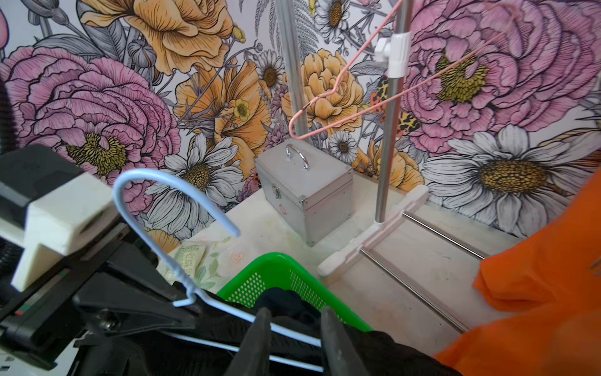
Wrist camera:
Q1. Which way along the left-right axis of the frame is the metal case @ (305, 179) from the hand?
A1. right

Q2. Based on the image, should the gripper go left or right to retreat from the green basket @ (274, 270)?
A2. right

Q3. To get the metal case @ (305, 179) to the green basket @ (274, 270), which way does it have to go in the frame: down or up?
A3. down

